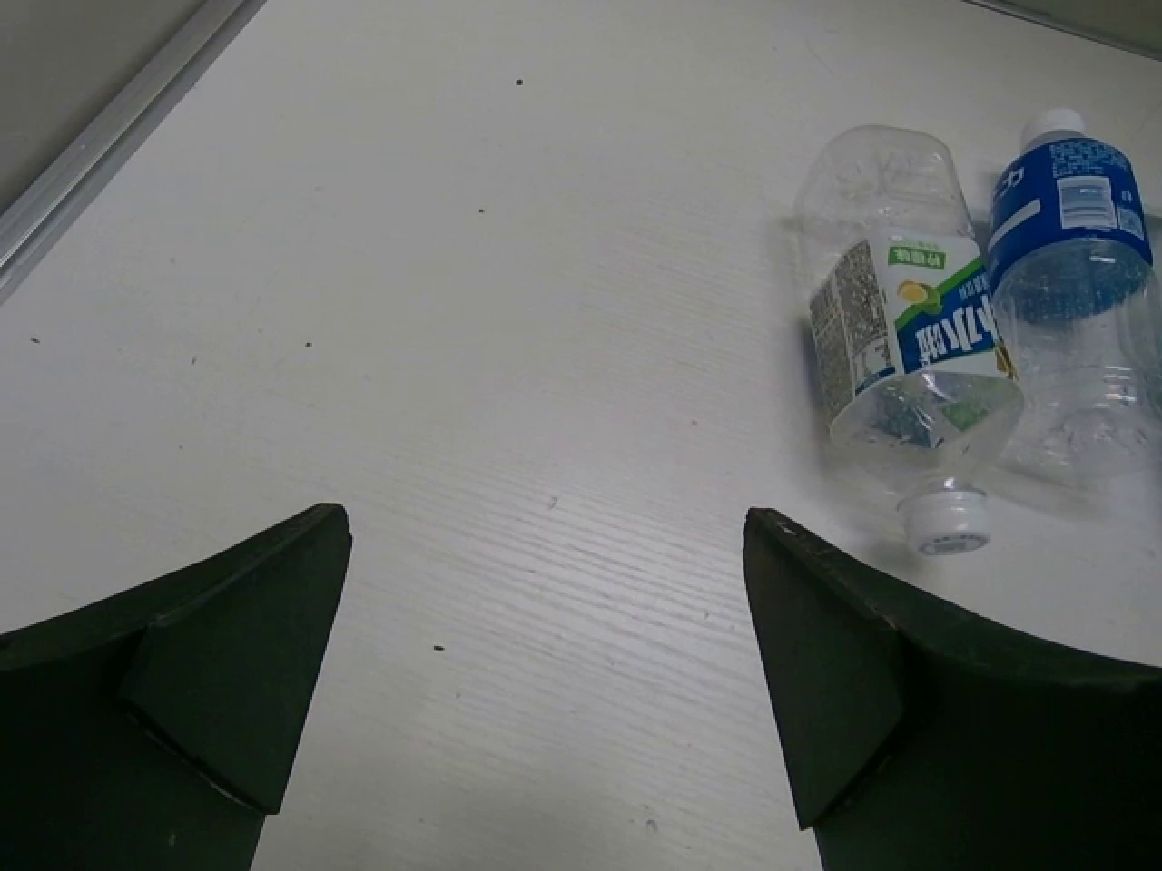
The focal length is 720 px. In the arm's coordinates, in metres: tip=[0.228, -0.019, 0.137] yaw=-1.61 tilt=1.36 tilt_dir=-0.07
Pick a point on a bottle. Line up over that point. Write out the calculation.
Bottle: at (921, 394)
Spot straight below the gripper: (503, 648)
Offset right in the image ≈ 0.151 m
Offset up in the image ≈ 0.087 m
Image right, in the arm's axes = (cos(yaw), sin(yaw)) = (cos(-1.61), sin(-1.61)) = (-0.039, -0.999)
Image up, in the arm's axes = (-sin(yaw), cos(yaw)) = (0.999, -0.039)
Move = offset right × image right + offset up × image up = 0.151 × (-0.039, -0.999) + 0.087 × (0.999, -0.039) = (0.081, -0.154) m
Goal = tip + move = (0.228, -0.019) + (0.081, -0.154) = (0.309, -0.173) m
Length of the move = √(0.081² + (-0.154)²) = 0.174 m
Lined up before moving (within 0.02 m)? 0.174 ≥ 0.02, so no
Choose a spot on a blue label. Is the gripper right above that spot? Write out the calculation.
Blue label: at (1072, 189)
Spot straight below the gripper: (503, 648)
Offset right in the image ≈ 0.250 m
Offset up in the image ≈ 0.203 m
Image right, in the arm's axes = (cos(yaw), sin(yaw)) = (cos(-1.61), sin(-1.61)) = (-0.039, -0.999)
Image up, in the arm's axes = (-sin(yaw), cos(yaw)) = (0.999, -0.039)
Move = offset right × image right + offset up × image up = 0.250 × (-0.039, -0.999) + 0.203 × (0.999, -0.039) = (0.193, -0.258) m
Goal = tip + move = (0.228, -0.019) + (0.193, -0.258) = (0.421, -0.277) m
Length of the move = √(0.193² + (-0.258)²) = 0.322 m
Lined up (within 0.02 m)? 0.322 ≥ 0.02, so no
